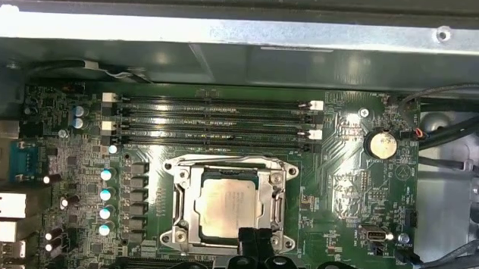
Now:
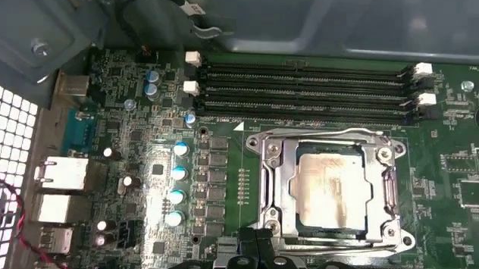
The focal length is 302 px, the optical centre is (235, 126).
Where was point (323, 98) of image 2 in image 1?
[229, 127]
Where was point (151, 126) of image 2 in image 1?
[83, 152]
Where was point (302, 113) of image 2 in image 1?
[211, 139]
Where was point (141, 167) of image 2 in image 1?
[78, 186]
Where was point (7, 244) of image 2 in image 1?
out of view
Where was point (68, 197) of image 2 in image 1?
[15, 223]
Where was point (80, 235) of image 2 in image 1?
[36, 239]
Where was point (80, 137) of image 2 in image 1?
[24, 165]
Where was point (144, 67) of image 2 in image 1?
[73, 98]
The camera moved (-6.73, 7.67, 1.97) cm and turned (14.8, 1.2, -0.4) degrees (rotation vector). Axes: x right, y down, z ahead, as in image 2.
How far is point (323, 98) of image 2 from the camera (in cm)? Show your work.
Match in image 1: (229, 127)
Lens distortion: small
With the camera's turn undone = (229, 127) rotated by (-14.8, -1.2, 0.4) degrees = (222, 207)
Shift in y = 207 - 98 = 109 px
Pixels from centre = 207 - 126 = 81 px
Depth = (focal length × move down - pixels from centre × move ahead) / shift = (302 × 7.67 - 81 × 1.97) / 109 = (2316.34 - 159.57) / 109 = 2156.77 / 109 = 19.8 cm
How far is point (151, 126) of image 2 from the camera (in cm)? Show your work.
Match in image 1: (83, 152)
Lens distortion: small
With the camera's turn undone = (83, 152) rotated by (-14.8, -1.2, 0.4) degrees = (65, 234)
Shift in y = 234 - 126 = 108 px
Pixels from centre = 234 - 126 = 108 px
Depth = (focal length × move down - pixels from centre × move ahead) / shift = (302 × 7.67 - 108 × 1.97) / 108 = (2316.34 - 212.76) / 108 = 2103.58 / 108 = 19.5 cm
